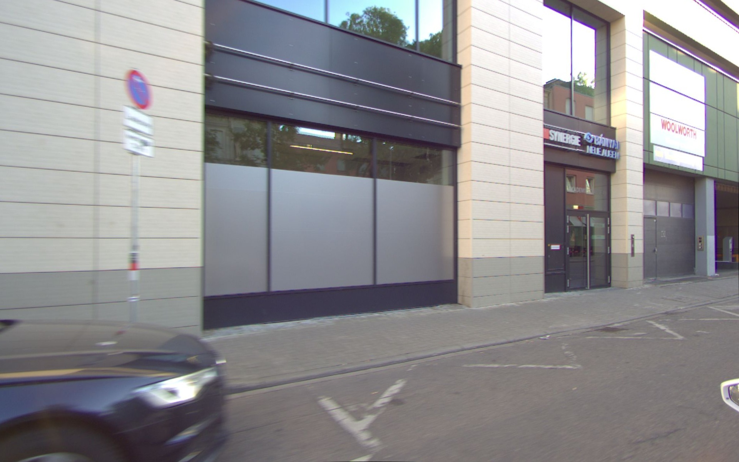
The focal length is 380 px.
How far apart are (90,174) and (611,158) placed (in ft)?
44.7

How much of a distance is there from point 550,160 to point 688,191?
9855 millimetres

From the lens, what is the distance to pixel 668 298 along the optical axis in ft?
31.8

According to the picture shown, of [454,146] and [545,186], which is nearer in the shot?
[454,146]

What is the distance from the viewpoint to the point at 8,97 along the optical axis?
15.4 feet

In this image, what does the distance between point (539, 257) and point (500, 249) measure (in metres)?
1.43

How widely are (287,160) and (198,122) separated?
13994 mm

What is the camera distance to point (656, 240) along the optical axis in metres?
14.7

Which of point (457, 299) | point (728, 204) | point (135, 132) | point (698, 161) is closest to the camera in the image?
point (135, 132)

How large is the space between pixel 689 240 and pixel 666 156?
14.7ft

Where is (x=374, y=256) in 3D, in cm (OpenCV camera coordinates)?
(5, 47, 787)

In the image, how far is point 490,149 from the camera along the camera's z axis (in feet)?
29.5

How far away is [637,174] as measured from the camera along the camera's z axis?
12.5m

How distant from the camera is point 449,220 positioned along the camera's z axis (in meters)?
9.02

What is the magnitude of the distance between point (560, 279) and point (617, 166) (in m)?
4.17

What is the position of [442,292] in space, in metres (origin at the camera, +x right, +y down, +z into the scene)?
(1.62, 1.30, 8.72)

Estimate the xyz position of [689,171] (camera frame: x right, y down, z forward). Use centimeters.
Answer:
(1309, -249, 1566)

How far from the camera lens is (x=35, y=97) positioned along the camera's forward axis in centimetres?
483

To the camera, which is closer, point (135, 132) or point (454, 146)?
point (135, 132)

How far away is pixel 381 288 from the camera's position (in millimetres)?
7852

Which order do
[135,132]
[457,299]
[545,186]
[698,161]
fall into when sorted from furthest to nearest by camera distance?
[698,161] → [545,186] → [457,299] → [135,132]

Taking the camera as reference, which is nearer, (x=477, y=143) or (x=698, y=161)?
(x=477, y=143)

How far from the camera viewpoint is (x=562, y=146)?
1086 cm
